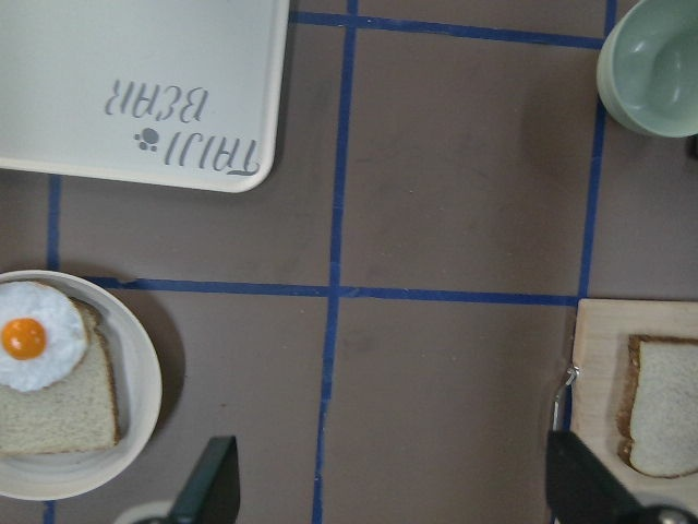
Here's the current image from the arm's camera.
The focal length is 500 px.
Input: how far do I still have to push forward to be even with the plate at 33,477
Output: About 27.1 cm
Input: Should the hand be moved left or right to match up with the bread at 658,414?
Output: Right
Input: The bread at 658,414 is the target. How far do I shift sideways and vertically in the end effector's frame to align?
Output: Right by 27.9 cm and down by 11.6 cm
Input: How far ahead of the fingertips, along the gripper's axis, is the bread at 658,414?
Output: About 30.8 cm
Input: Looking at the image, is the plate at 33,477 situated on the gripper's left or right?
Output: Left
